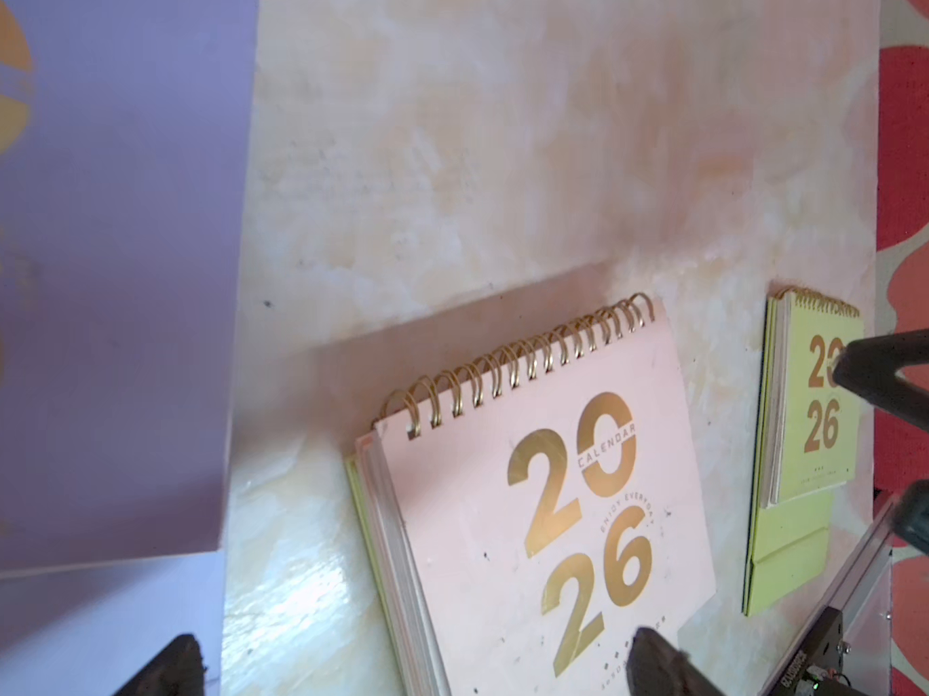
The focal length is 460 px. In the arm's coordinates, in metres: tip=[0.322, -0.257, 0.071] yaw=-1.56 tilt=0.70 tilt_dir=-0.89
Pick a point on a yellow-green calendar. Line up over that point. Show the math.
Yellow-green calendar: at (362, 500)
Going straight down, the gripper lands at: (309, 556)
Error right in the image ≈ 0.016 m
Error up in the image ≈ 0.016 m
Image right, in the arm's axes = (cos(yaw), sin(yaw)) = (cos(-1.56), sin(-1.56)) = (0.011, -1.000)
Image up, in the arm's axes = (-sin(yaw), cos(yaw)) = (1.000, 0.011)
Move = error right × image right + error up × image up = 0.016 × (0.011, -1.000) + 0.016 × (1.000, 0.011) = (0.016, -0.016) m
New position = tip + move = (0.322, -0.257) + (0.016, -0.016) = (0.338, -0.273) m
Length of the move = √(0.016² + (-0.016)²) = 0.023 m
Lined up already (within 0.02 m)? 0.023 ≥ 0.02, so no
